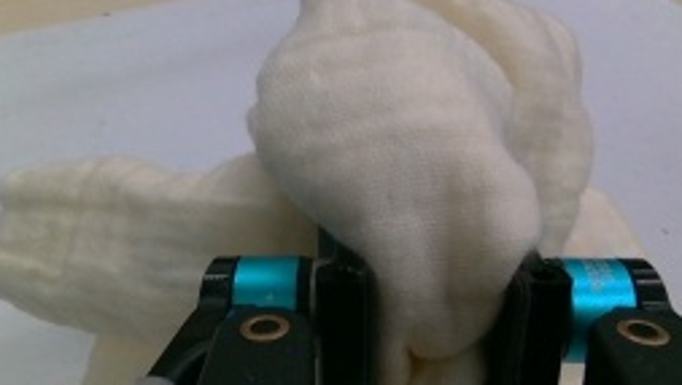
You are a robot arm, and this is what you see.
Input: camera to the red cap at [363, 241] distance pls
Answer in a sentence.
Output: I don't see the red cap anywhere in the frame.
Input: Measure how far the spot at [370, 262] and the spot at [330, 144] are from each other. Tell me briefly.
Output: 1.9 cm
